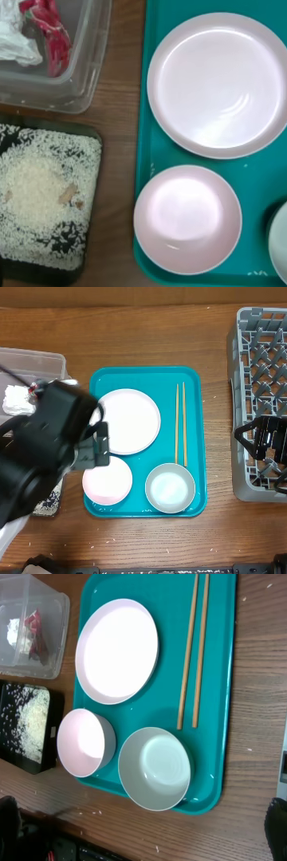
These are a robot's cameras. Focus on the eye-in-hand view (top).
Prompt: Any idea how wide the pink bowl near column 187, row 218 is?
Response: 4.7 inches

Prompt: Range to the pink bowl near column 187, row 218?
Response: 15.4 inches

